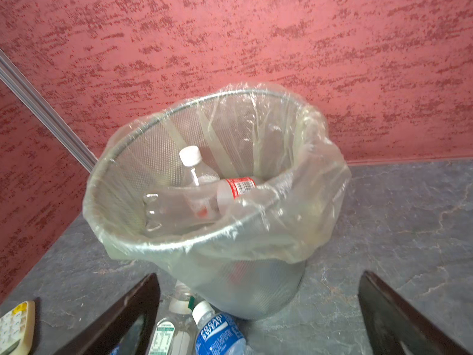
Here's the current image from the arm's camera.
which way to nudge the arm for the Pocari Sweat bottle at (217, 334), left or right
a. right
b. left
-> b
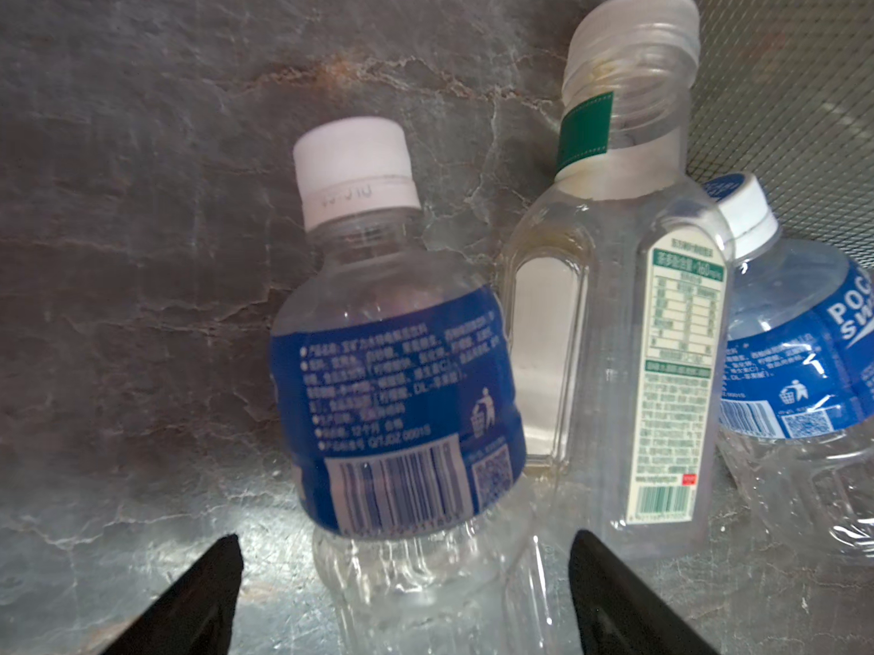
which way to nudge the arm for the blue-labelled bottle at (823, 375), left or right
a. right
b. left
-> a
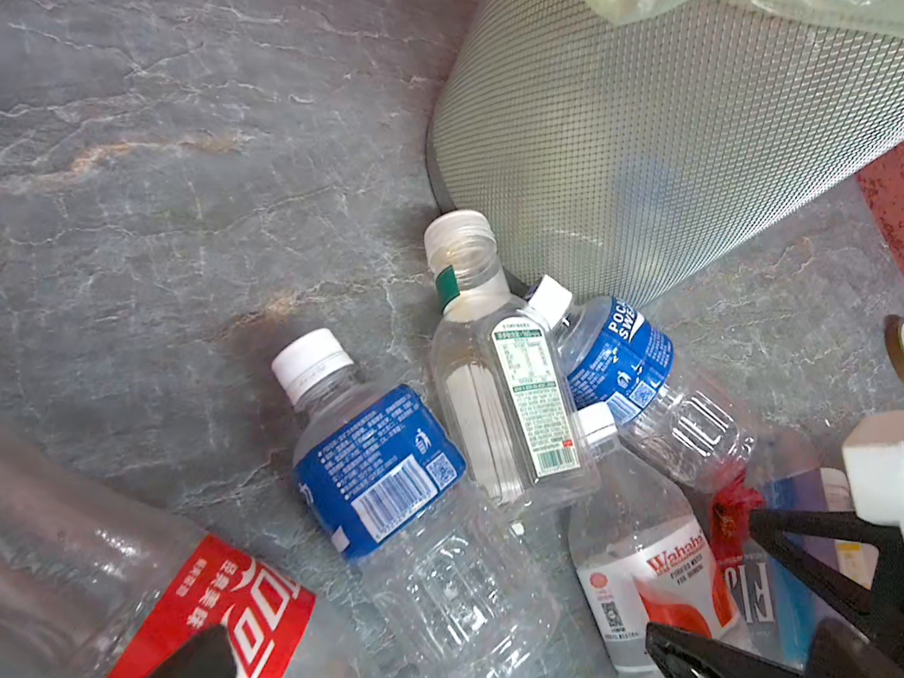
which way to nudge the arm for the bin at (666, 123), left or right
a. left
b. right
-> b
